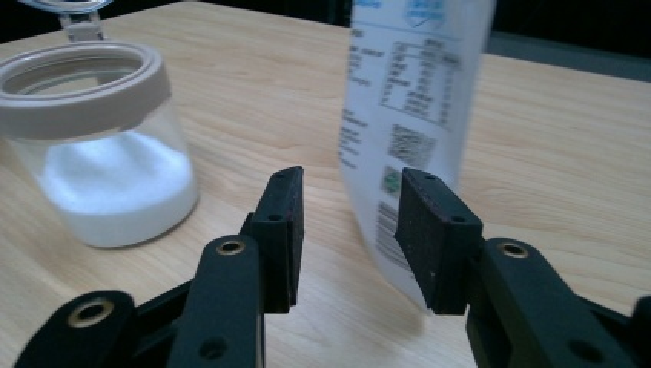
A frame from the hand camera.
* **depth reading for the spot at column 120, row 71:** 190 mm
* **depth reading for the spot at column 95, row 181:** 162 mm
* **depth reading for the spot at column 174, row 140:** 189 mm
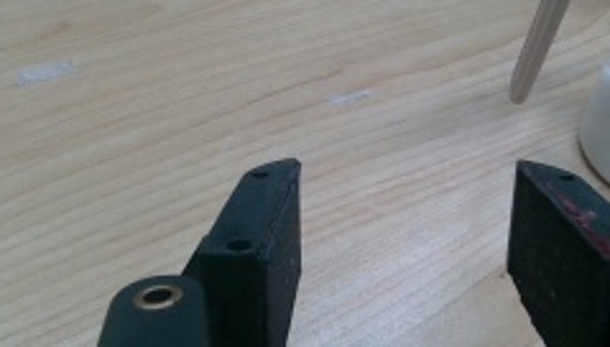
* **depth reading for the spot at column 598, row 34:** 275 mm
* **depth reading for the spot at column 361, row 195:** 187 mm
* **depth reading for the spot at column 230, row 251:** 76 mm
